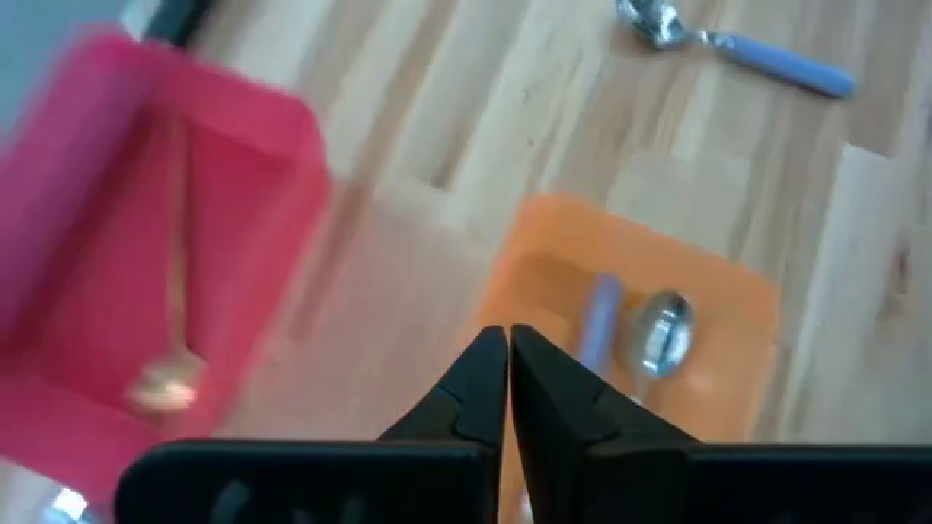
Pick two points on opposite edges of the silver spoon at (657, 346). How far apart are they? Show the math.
Physical size ≈ 3.0 cm
Edge pixels: (629, 337), (684, 356)
Apparent size = √((684 - 629)² + (356 - 337)²) = 58 px
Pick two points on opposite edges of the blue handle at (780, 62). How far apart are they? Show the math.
Physical size ≈ 9.4 cm
Edge pixels: (711, 37), (854, 89)
Apparent size = √((854 - 711)² + (89 - 37)²) = 152 px
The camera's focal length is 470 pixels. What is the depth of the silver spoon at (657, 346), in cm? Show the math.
Depth = focal length × physical size / apparent size = 470 × 3.0 / 58 = 24.3 cm
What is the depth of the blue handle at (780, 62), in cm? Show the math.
Depth = focal length × physical size / apparent size = 470 × 9.4 / 152 = 29.1 cm
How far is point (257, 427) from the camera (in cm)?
24.8
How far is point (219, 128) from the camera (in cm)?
27.1
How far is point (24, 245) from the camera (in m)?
0.22
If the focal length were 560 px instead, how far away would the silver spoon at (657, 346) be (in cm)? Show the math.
Depth = focal length × physical size / apparent size = 560 × 3.0 / 58 = 29.0 cm
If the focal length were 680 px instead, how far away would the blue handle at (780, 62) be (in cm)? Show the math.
Depth = focal length × physical size / apparent size = 680 × 9.4 / 152 = 42.1 cm
